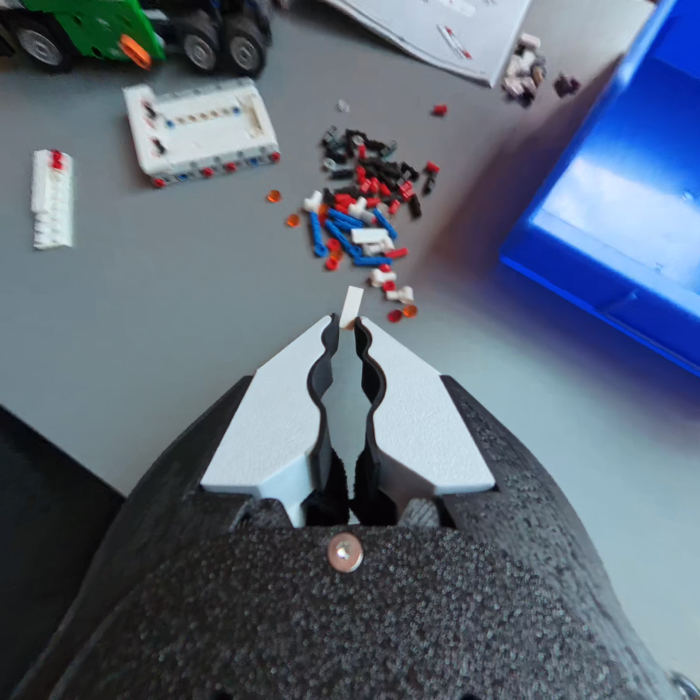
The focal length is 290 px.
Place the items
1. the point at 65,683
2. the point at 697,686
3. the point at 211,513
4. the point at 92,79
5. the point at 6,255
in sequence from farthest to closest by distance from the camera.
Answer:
the point at 92,79 → the point at 6,255 → the point at 697,686 → the point at 211,513 → the point at 65,683

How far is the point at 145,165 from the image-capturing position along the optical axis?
0.187 meters

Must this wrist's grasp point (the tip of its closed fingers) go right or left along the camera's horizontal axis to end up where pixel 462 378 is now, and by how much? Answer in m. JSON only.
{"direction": "right", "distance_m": 0.069}

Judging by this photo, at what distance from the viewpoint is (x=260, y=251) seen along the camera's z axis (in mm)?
193

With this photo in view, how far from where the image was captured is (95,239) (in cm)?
18.9

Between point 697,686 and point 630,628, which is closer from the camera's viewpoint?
point 630,628

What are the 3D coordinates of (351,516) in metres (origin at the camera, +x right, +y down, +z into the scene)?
(0.001, 0.087, 0.155)

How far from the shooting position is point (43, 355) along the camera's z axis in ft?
0.552

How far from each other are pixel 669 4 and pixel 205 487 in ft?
0.761

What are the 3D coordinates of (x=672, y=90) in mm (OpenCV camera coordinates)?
(272, -219, 248)

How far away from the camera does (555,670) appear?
0.038 meters

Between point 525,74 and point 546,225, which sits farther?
point 525,74

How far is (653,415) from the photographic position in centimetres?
17.6

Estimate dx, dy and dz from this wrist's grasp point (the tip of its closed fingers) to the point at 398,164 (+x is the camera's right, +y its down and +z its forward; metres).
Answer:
(0.036, -0.119, 0.060)

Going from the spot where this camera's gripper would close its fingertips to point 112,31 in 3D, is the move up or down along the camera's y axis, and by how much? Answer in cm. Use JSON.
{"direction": "up", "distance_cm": 20.1}

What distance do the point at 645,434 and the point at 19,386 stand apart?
35.8 centimetres

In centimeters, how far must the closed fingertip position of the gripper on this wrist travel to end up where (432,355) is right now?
6.1

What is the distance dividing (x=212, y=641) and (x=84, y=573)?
188mm

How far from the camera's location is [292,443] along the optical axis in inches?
2.87

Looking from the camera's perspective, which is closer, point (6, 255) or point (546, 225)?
point (546, 225)

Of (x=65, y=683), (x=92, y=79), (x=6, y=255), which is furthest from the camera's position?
(x=92, y=79)

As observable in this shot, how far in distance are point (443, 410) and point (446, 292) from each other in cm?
12.8

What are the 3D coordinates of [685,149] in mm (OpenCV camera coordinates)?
(265, -158, 232)

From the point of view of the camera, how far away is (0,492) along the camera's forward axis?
151 mm

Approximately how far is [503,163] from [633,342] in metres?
0.155

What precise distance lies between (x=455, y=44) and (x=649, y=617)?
413 millimetres

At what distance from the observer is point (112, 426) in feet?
0.525
